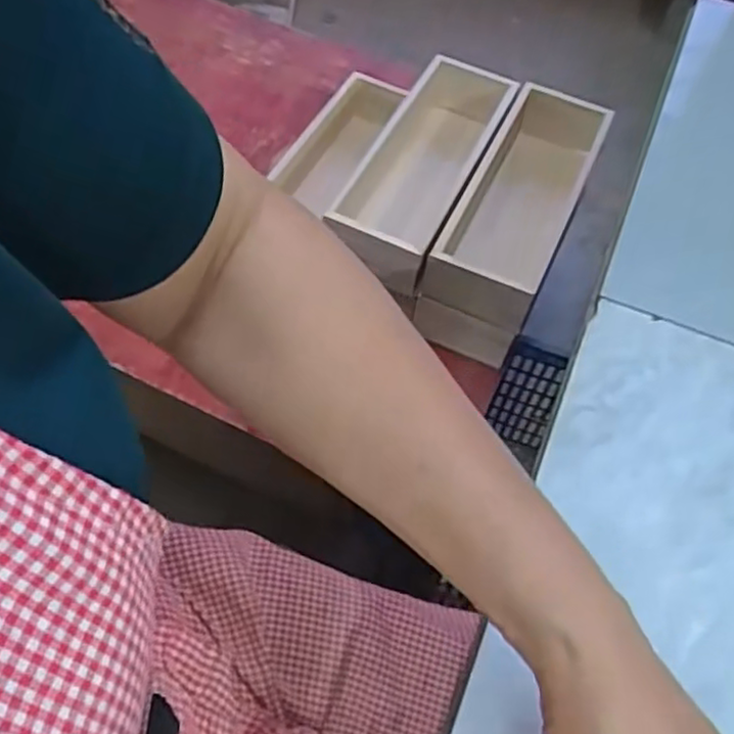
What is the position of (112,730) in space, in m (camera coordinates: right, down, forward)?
(-0.057, 0.081, 0.157)

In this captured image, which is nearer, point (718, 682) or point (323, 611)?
point (718, 682)

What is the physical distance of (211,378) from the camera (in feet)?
0.928

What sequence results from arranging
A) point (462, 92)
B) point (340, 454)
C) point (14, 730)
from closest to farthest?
1. point (14, 730)
2. point (340, 454)
3. point (462, 92)

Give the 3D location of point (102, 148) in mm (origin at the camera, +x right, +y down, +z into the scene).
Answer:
(-84, -69, 223)

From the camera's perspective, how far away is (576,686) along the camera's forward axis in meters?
0.240

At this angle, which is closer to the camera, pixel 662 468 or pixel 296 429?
pixel 296 429

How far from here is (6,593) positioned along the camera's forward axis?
0.139 metres

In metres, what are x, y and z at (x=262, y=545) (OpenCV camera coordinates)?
(-0.063, 0.108, 0.424)

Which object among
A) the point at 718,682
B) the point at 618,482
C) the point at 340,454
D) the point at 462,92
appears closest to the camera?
the point at 340,454

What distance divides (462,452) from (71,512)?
15.0 cm

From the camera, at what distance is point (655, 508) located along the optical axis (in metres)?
0.392

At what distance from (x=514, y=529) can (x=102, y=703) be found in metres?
0.152

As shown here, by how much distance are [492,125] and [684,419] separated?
1.467 ft

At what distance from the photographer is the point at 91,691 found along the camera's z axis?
151 millimetres

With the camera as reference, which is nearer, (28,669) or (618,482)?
(28,669)

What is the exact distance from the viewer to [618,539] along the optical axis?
0.382 meters

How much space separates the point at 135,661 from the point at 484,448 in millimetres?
148

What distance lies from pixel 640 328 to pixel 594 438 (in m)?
0.092

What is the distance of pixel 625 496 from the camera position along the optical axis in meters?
0.394

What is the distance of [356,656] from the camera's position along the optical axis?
407 millimetres

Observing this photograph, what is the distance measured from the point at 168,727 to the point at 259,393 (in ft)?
0.490

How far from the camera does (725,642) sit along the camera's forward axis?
0.351 meters
